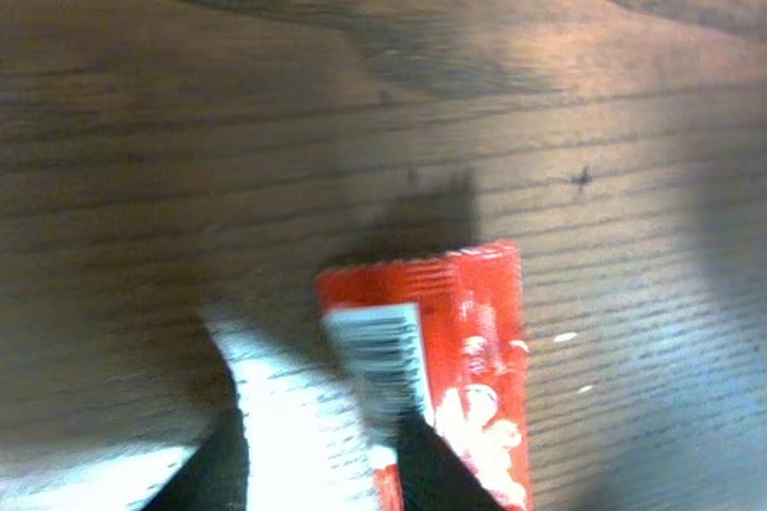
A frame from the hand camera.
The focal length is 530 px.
The lateral correction needed for the red packet at (423, 317) is to the right.
In the wrist camera frame, the gripper points at the red packet at (423, 317) by going up.
